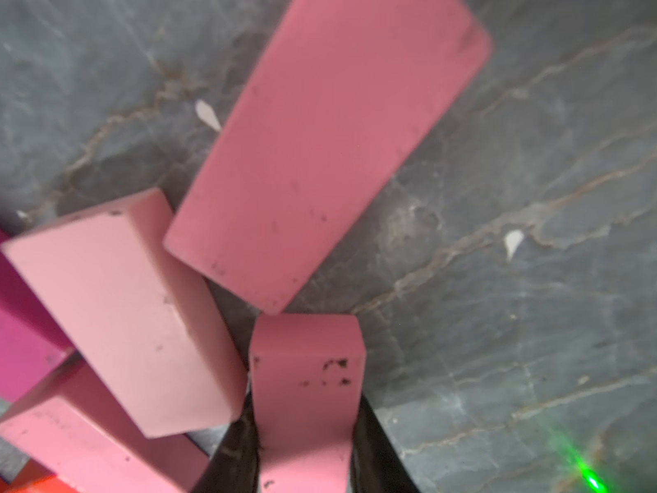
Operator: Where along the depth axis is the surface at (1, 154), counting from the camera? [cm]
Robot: 5.6 cm
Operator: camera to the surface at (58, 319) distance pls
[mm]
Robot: 57 mm
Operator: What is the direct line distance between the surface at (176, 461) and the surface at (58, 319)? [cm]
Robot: 6.1 cm
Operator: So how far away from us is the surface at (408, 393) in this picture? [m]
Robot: 0.096 m
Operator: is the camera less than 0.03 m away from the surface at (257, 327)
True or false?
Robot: False
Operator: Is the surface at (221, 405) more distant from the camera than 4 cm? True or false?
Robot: True
